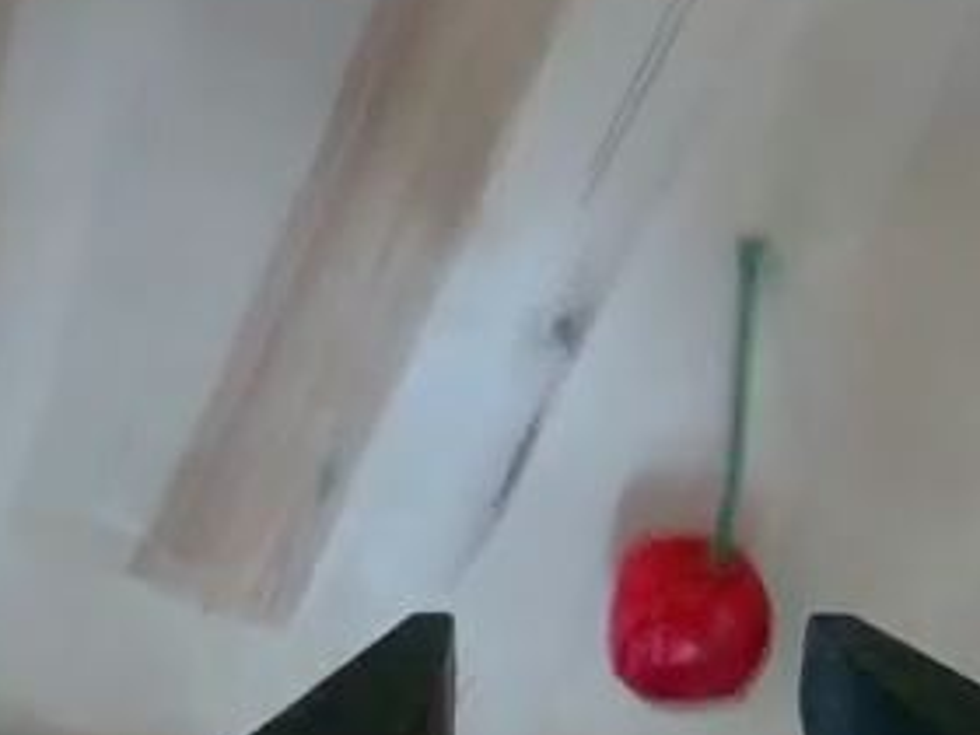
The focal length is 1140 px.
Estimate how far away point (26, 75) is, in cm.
13.2
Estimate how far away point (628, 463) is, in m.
0.16
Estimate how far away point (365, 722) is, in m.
0.08
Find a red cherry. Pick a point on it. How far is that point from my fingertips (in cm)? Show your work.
Where the fingertips would meet: at (653, 674), depth ≈ 11.0 cm
Red cherry: at (691, 607), depth ≈ 14.9 cm
Forward = object depth - fingertip depth = 14.9 - 11.0 = 3.9 cm
Right of the fingertips ≈ 0.9 cm
Down from the fingertips ≈ -0.2 cm
Total distance = √(forward² + right² + down²) = √(3.9² + 0.9² + (-0.2)²) = 4.0 cm
